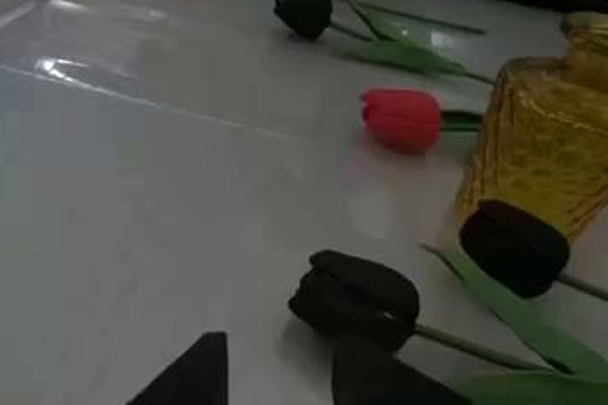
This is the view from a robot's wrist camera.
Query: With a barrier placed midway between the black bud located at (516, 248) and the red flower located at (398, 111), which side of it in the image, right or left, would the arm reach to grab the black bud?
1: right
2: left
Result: 1
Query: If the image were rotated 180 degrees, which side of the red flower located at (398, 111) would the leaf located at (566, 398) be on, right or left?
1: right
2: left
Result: 2
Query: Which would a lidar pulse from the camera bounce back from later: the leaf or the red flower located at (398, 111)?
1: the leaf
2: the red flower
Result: 2
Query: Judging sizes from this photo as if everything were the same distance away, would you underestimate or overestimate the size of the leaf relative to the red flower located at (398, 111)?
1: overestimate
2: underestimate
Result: 1
